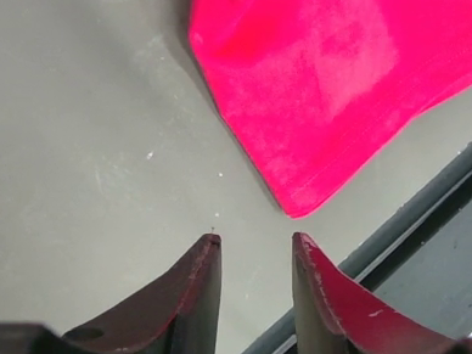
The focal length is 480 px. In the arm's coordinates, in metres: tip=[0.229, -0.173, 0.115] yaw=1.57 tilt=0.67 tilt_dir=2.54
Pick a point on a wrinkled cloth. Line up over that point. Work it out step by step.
Wrinkled cloth: at (336, 22)
Where the gripper would land: (171, 161)
Offset right in the picture ≈ 0.083 m
Offset up in the picture ≈ 0.066 m
Picture right, in the arm's axes = (cos(yaw), sin(yaw)) = (cos(1.57), sin(1.57)) = (0.001, 1.000)
Picture up, in the arm's axes = (-sin(yaw), cos(yaw)) = (-1.000, 0.001)
Move = offset right × picture right + offset up × picture up = 0.083 × (0.001, 1.000) + 0.066 × (-1.000, 0.001) = (-0.066, 0.083) m
Target = tip + move = (0.229, -0.173) + (-0.066, 0.083) = (0.163, -0.090) m
Distance to move = √((-0.066)² + 0.083²) = 0.106 m
Lined up before the move (within 0.02 m)? 0.106 ≥ 0.02, so no
